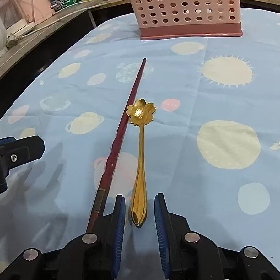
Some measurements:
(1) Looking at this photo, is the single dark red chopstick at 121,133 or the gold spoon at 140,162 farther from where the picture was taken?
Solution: The more distant is the single dark red chopstick.
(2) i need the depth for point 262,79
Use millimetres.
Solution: It's about 184 mm away.
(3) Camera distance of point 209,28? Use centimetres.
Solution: 27.3 cm.
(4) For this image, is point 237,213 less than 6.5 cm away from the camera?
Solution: nope
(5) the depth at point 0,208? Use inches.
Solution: The depth is 6.4 in.
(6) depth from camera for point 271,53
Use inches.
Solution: The camera is 8.4 in from point 271,53.
